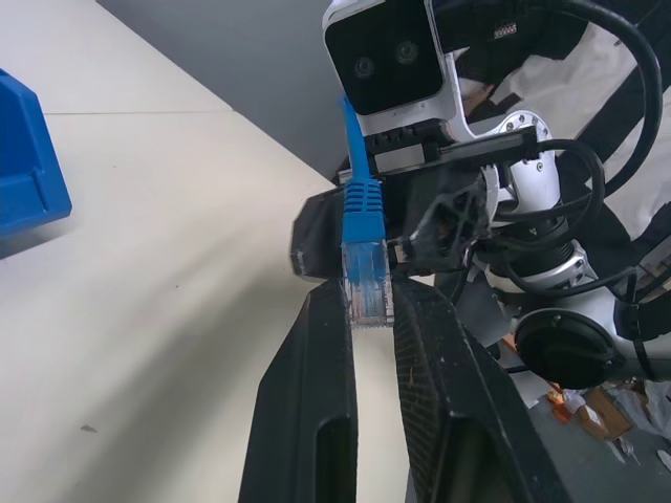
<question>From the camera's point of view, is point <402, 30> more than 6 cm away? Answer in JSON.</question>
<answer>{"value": true}</answer>
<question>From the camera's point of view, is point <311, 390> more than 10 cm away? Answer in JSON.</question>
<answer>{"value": false}</answer>
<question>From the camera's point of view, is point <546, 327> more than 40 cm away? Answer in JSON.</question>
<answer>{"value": false}</answer>
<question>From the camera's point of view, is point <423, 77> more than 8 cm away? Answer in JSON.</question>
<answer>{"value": true}</answer>
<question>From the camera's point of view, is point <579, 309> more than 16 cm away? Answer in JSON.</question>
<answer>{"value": true}</answer>
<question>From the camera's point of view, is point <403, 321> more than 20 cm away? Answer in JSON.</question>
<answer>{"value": false}</answer>
